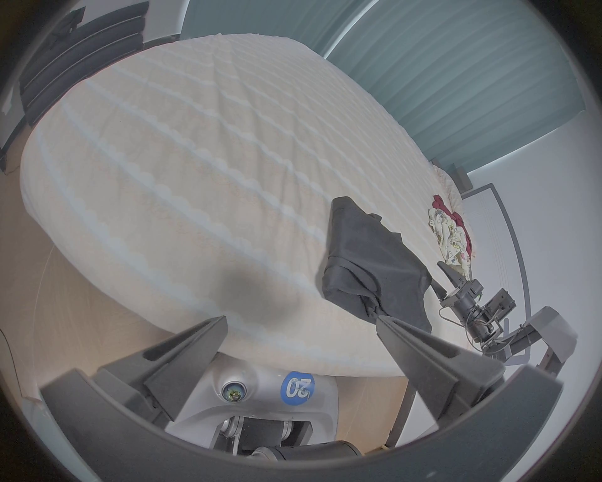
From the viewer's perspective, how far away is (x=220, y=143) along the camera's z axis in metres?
0.202

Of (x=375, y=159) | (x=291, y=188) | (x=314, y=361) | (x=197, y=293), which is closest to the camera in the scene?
(x=197, y=293)

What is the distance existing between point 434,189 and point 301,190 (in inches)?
40.29

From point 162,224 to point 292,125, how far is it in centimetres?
29.4

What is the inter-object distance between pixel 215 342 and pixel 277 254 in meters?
0.131

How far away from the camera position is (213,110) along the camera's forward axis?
0.209 m

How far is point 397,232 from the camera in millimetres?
381

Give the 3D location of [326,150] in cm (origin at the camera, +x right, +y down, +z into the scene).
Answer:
(5.7, -19.6, 32.2)

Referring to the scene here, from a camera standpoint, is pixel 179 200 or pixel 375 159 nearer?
pixel 179 200

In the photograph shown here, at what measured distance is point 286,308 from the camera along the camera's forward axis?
18.8 cm

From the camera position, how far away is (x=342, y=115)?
1.421ft

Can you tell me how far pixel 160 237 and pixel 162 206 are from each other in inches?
1.42

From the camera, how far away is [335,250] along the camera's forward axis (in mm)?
213

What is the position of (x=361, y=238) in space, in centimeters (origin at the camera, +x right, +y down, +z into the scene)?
(9.3, -0.4, 24.0)

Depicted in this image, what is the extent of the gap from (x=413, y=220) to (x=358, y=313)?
0.405m

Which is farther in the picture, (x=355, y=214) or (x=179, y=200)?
(x=355, y=214)

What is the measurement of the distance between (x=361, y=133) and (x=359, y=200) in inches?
11.93

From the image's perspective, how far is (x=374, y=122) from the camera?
1.929ft

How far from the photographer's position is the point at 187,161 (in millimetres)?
172

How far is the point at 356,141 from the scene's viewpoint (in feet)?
1.361

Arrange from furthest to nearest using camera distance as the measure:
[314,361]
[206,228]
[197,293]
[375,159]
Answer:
[375,159], [314,361], [206,228], [197,293]

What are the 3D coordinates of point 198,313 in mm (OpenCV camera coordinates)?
(-104, 74, 142)

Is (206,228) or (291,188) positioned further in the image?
(291,188)
